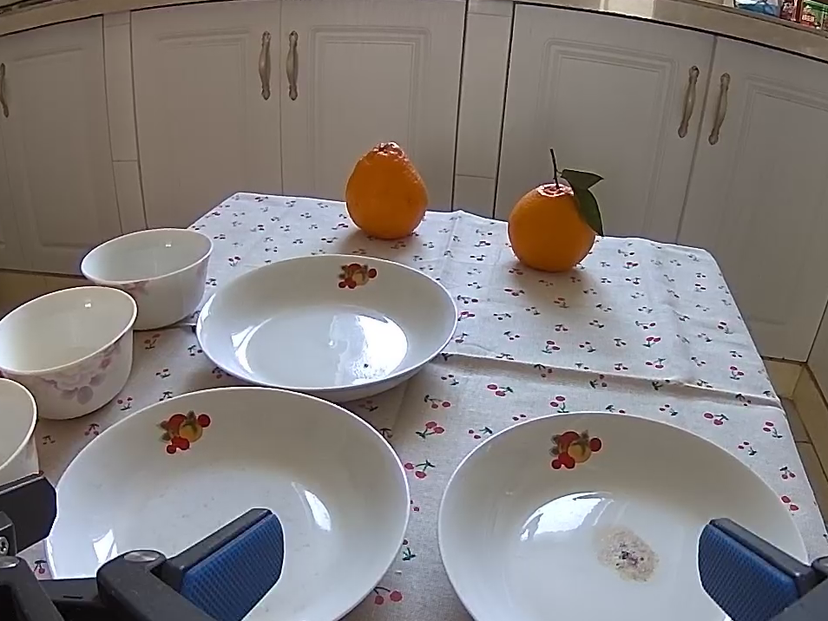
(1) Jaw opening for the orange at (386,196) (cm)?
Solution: Around 7.7 cm.
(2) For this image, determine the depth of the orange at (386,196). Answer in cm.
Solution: Around 59.9 cm.
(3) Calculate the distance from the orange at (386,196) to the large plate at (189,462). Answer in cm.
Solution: Around 35.1 cm.
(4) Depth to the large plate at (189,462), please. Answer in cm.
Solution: Around 33.2 cm.
